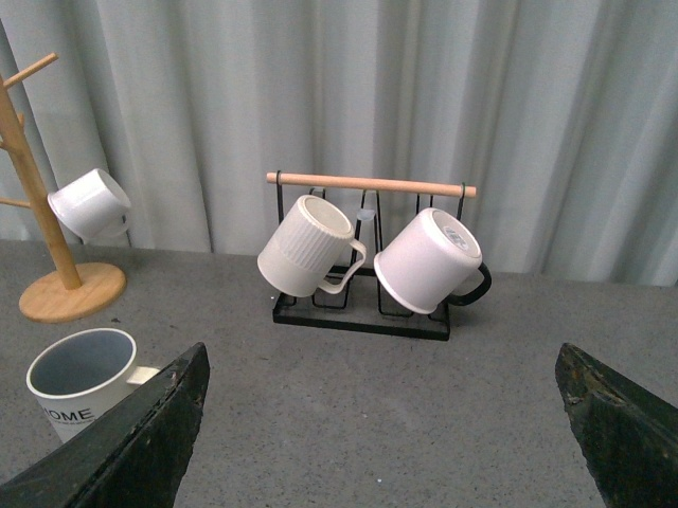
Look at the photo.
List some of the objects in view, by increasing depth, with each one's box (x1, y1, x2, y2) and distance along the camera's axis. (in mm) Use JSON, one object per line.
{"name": "white mug", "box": [26, 328, 159, 442], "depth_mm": 380}
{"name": "white mug", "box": [374, 207, 492, 314], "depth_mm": 437}
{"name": "white mug", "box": [257, 195, 367, 297], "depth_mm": 455}
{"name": "white mug", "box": [48, 168, 131, 241], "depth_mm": 518}
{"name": "black dish rack", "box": [272, 171, 466, 341], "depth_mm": 580}
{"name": "wooden mug tree", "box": [0, 53, 126, 323], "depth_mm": 584}

